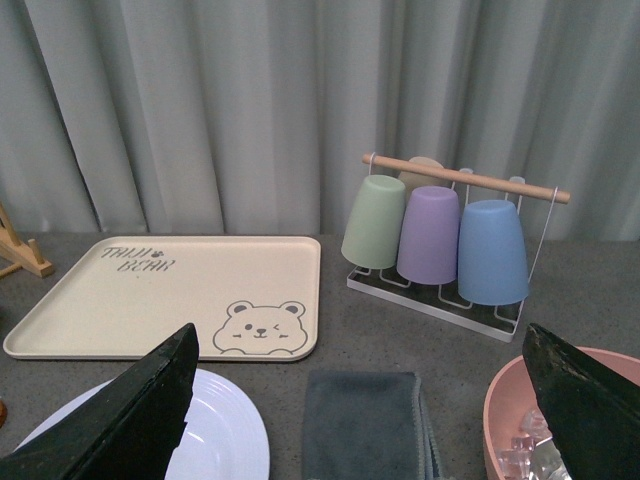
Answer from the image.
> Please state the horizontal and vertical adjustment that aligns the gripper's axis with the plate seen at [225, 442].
Shift 94 mm left and 261 mm down.
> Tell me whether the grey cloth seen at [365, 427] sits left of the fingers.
no
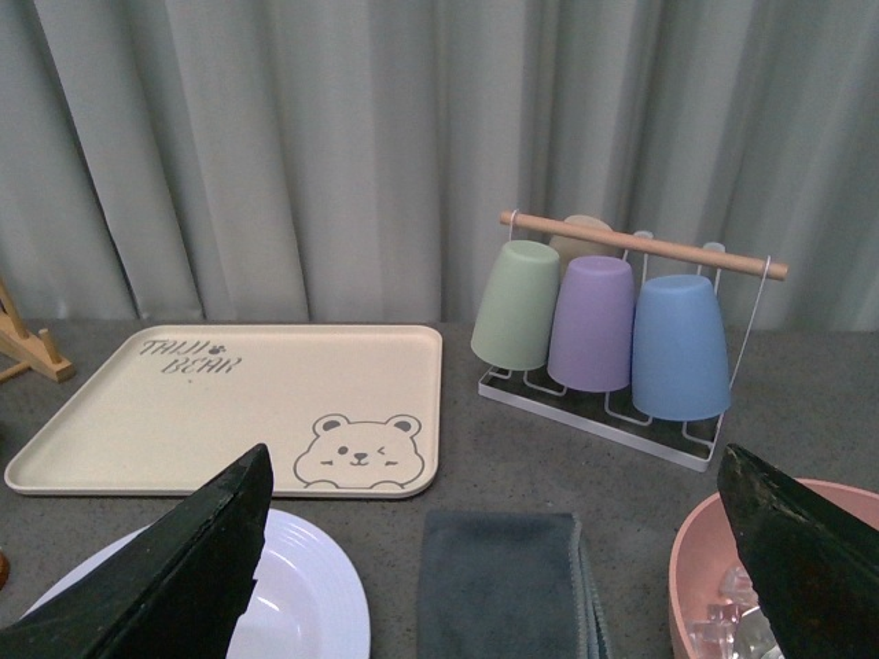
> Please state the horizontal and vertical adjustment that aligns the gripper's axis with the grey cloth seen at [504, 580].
Shift 36 mm right and 264 mm down.
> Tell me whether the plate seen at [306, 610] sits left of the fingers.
yes
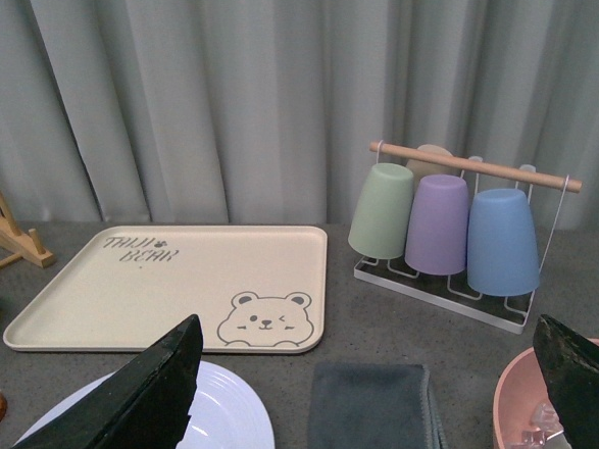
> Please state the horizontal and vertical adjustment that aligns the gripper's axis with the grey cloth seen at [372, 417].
Shift 34 mm right and 264 mm down.
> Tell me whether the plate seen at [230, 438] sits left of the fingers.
yes
